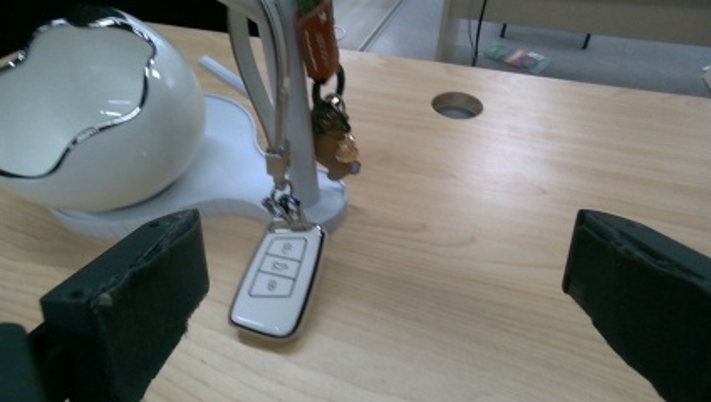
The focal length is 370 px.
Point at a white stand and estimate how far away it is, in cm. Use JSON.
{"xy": [223, 188], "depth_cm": 26.4}
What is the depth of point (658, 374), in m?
0.064
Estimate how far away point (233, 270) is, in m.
0.232
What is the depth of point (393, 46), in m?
1.818
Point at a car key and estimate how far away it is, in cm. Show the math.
Pixel: (270, 305)
Opposite edges: (262, 334), (299, 212)
Apparent size = √((299 - 262)² + (334 - 212)²) = 127 px
Physical size ≈ 7.0 cm
Depth = focal length · physical size / apparent size = 370 · 7.0 / 127 = 20.4 cm
